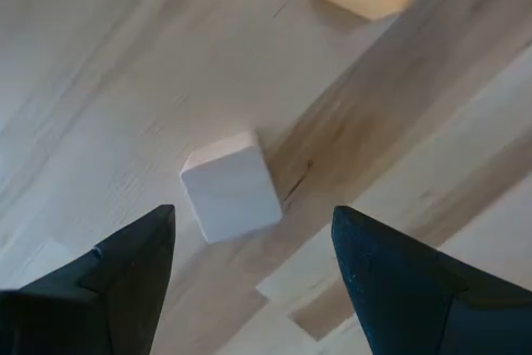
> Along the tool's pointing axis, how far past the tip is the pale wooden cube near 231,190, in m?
Approximately 0.015m.
